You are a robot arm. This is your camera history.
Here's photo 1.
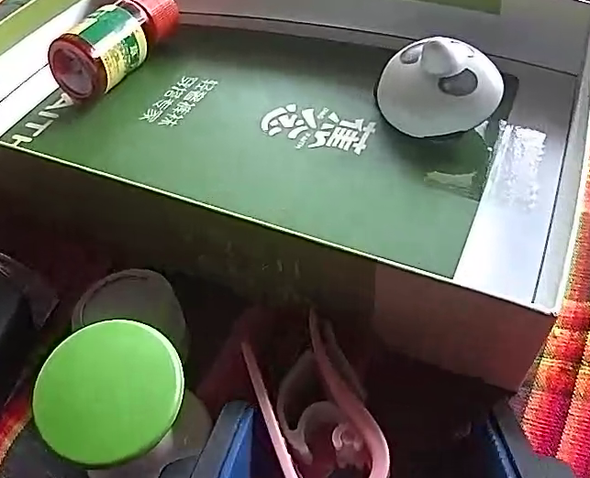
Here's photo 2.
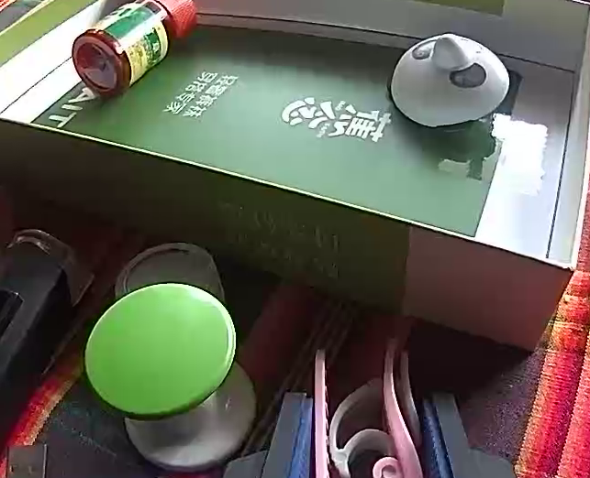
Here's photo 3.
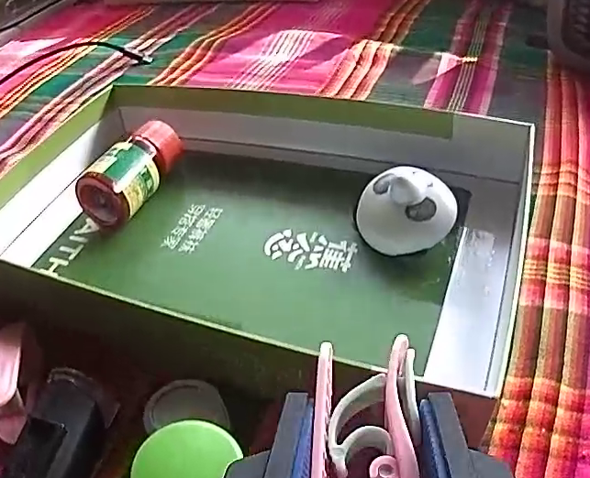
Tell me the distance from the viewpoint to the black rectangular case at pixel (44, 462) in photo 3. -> 160 millimetres
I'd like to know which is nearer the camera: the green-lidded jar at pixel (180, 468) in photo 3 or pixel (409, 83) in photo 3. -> the green-lidded jar at pixel (180, 468) in photo 3
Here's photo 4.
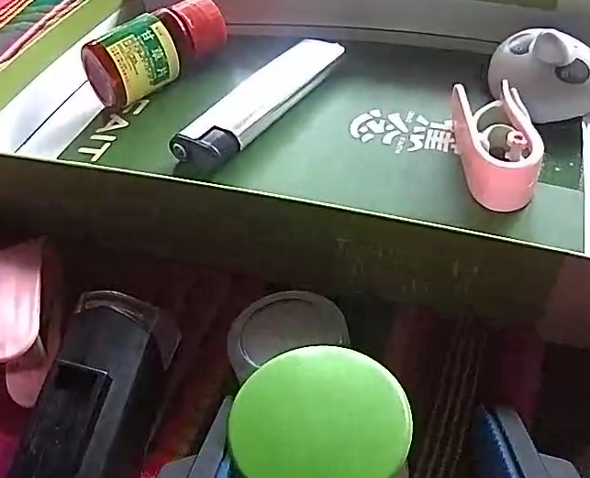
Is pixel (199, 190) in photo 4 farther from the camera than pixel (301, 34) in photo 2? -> nope
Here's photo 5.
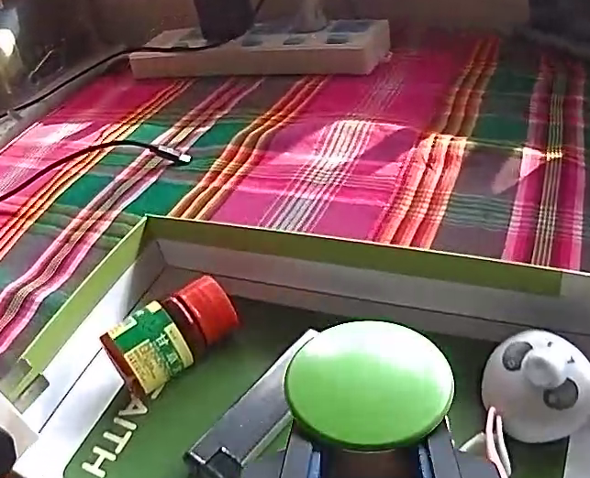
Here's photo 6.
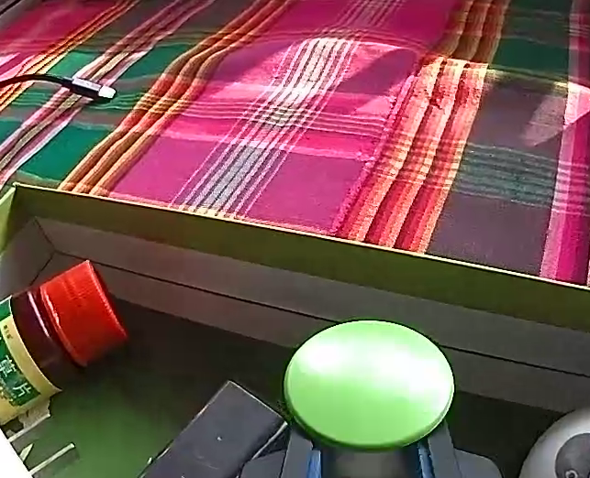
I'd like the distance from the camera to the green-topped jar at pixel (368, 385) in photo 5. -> 105 millimetres
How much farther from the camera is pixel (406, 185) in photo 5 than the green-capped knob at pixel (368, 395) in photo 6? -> 222 millimetres
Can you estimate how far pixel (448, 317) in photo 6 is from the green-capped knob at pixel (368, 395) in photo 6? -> 39 millimetres
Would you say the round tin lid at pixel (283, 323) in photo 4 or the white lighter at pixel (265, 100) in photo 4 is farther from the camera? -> the white lighter
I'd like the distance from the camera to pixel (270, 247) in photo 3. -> 249 millimetres
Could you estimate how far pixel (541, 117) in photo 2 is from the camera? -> 197 millimetres
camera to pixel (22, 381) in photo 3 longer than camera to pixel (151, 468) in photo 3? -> yep
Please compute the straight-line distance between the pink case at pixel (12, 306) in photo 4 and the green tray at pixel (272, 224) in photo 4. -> 73 millimetres
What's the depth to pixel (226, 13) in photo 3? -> 501 millimetres
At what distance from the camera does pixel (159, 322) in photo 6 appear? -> 173 millimetres
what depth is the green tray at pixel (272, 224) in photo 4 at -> 132 millimetres
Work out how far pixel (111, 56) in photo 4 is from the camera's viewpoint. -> 200 millimetres
